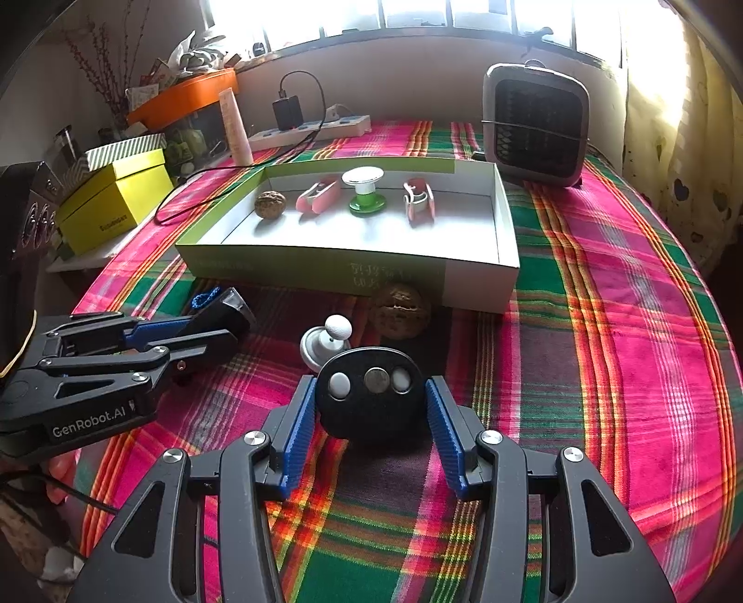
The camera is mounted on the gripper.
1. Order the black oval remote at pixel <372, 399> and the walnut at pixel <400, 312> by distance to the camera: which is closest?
The black oval remote.
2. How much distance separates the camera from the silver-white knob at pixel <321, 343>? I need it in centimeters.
13.2 centimeters.
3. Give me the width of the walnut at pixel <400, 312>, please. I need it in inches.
1.2 inches.
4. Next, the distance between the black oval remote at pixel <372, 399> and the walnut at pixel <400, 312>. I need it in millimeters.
44 millimeters.
